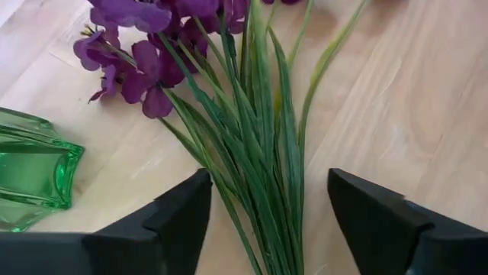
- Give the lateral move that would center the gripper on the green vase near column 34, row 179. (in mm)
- Left: 116 millimetres
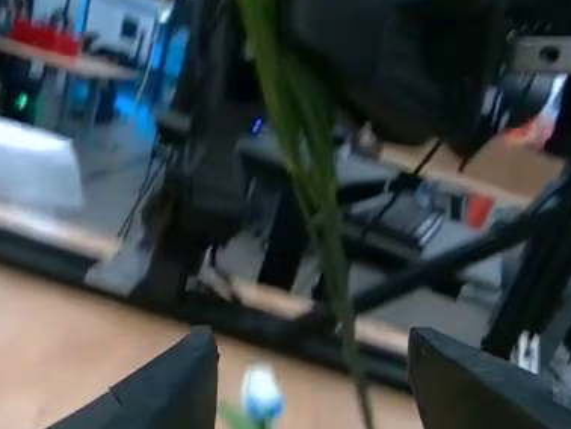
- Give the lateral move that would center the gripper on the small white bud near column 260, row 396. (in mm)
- Left: 16 millimetres
